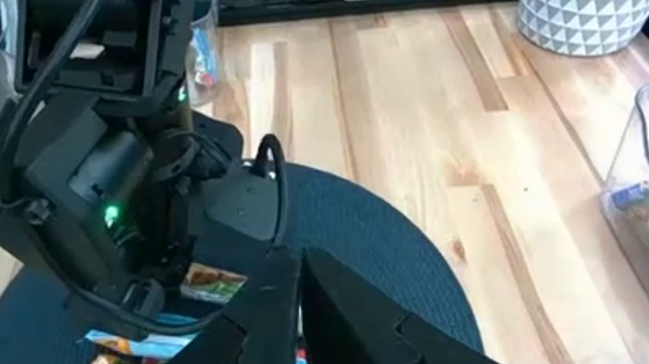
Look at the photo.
Need to know if the spot at <319, 126> is further from the camera than the spot at <125, 203>. Answer: yes
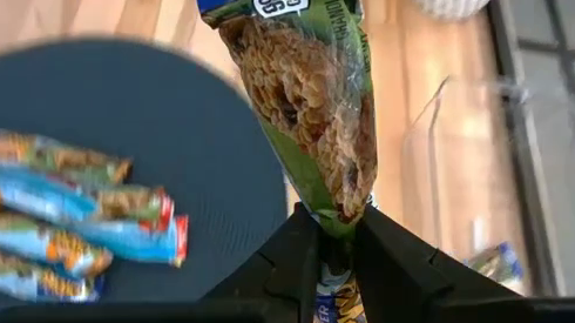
Need to know if the spot at <181, 274> is further from the camera than the spot at <434, 226>. Answer: no
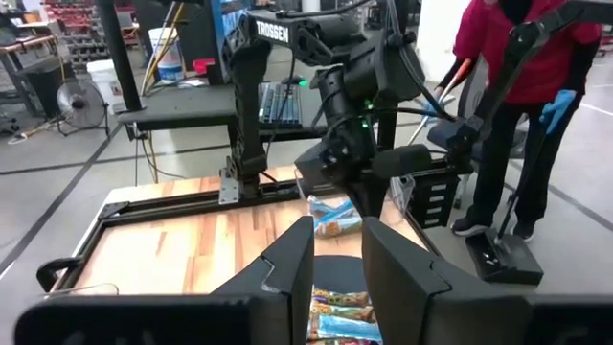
Need to know if the spot at <54, 180> is further from the camera than the spot at <586, 252>. Answer: yes
